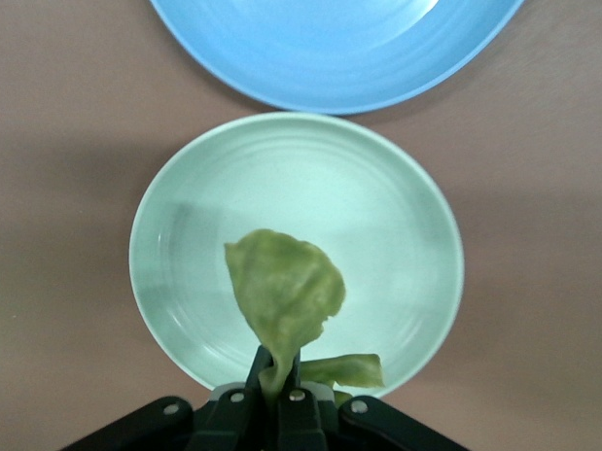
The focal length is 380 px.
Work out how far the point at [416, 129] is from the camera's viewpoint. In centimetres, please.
The depth is 21.9 cm.

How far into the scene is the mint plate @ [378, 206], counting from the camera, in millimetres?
Looks like 220 mm.

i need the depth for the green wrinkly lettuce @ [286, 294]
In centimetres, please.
It's 13.7 cm away.

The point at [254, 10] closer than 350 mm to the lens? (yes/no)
Yes

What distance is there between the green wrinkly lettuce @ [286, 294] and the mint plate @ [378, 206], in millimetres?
Best guess: 104 mm.

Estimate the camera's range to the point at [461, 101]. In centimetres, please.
Looks like 21.2 cm.

